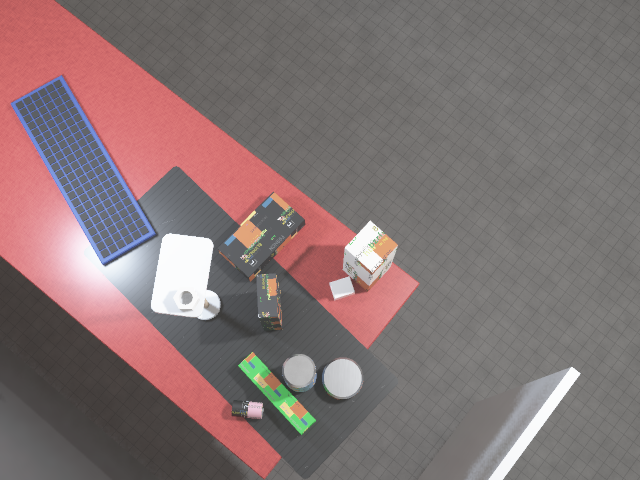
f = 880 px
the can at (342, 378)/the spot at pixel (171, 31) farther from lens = spot at pixel (171, 31)
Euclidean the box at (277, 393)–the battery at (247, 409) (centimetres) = 7
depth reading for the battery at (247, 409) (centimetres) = 178
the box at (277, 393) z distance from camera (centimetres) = 178
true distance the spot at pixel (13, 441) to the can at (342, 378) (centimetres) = 66
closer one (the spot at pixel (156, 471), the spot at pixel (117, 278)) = spot at pixel (117, 278)
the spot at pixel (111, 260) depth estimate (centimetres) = 188
